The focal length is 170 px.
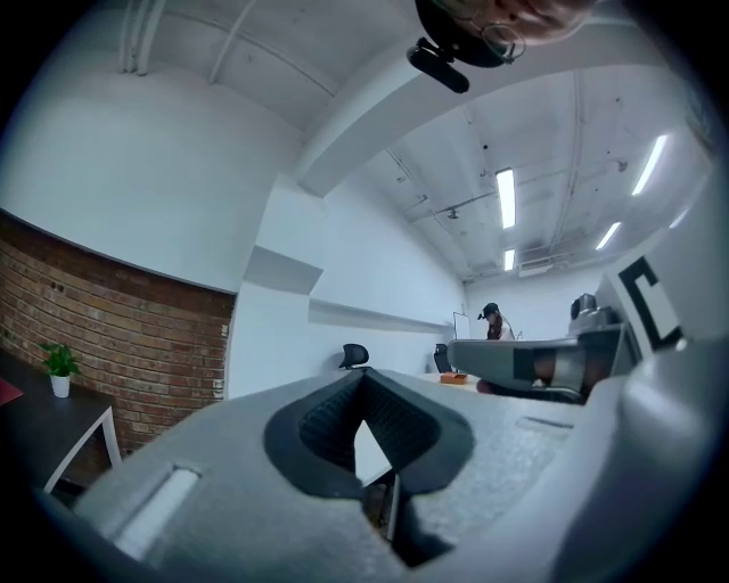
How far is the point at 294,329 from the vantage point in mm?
941

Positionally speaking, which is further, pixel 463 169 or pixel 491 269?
pixel 491 269

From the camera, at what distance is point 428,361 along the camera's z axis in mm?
2544

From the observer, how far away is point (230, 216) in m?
0.796

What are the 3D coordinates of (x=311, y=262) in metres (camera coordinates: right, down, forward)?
(-0.295, -0.145, 0.933)

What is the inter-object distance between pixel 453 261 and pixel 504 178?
102.92 inches

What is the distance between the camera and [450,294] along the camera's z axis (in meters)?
3.595

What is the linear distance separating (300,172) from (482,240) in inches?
149.93

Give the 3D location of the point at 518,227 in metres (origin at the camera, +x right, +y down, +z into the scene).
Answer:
(3.159, -1.252, 2.699)

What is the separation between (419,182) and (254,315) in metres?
2.366

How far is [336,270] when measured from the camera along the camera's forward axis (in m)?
1.307

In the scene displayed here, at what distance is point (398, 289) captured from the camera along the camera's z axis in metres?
1.933

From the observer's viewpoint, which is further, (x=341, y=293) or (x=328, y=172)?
(x=341, y=293)

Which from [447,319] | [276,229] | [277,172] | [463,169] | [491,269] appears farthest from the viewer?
[491,269]

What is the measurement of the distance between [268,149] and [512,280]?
598.1 centimetres

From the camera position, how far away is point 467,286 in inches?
194.21

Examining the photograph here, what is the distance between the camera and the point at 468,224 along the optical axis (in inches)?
113.67

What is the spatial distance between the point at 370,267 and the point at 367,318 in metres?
0.508

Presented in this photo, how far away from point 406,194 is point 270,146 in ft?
5.692

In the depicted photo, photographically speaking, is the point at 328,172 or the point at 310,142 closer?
the point at 328,172

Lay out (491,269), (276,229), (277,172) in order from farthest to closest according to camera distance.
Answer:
(491,269), (277,172), (276,229)

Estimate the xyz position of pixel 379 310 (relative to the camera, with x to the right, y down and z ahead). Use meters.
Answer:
(0.148, 0.209, 1.613)

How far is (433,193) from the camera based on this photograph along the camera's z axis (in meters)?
2.273
